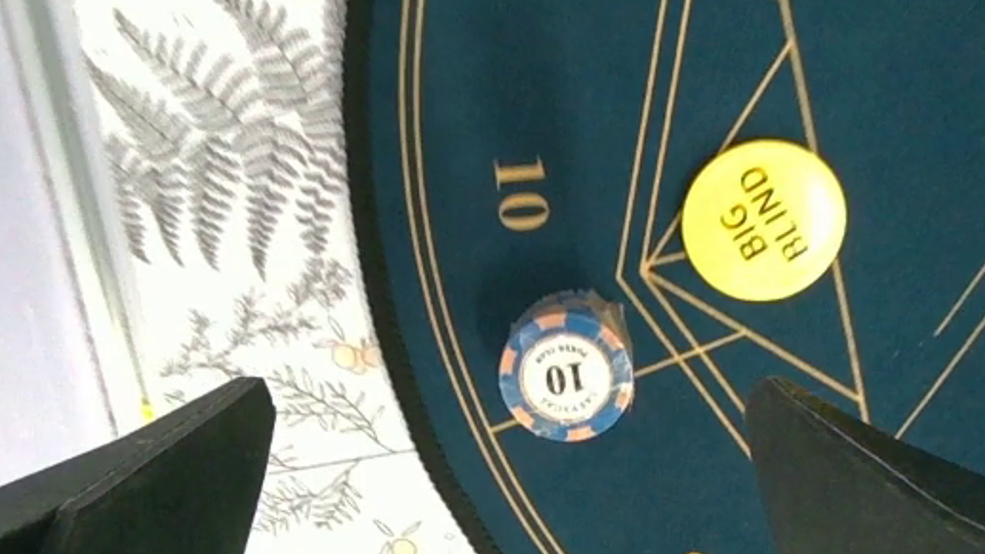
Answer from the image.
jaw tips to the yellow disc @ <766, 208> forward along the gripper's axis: 4 inches.
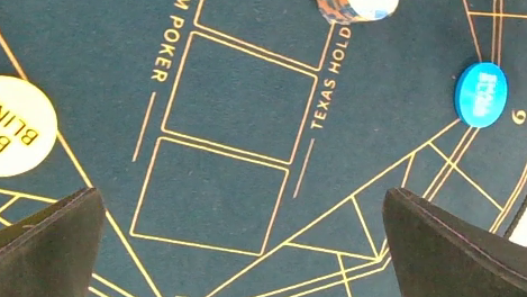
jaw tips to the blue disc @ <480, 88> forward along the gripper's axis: 7 inches.
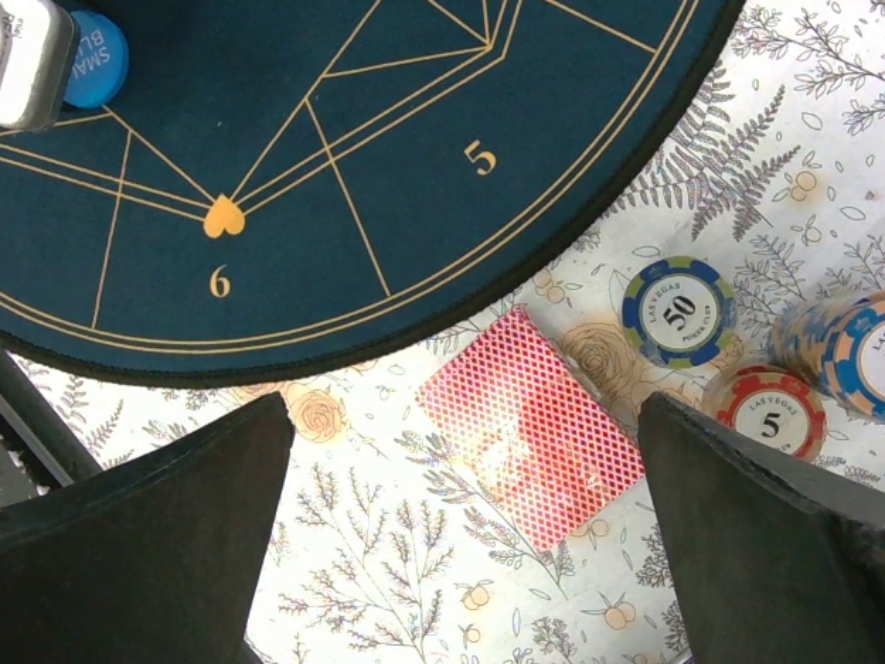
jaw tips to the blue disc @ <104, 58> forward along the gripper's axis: 9 inches.
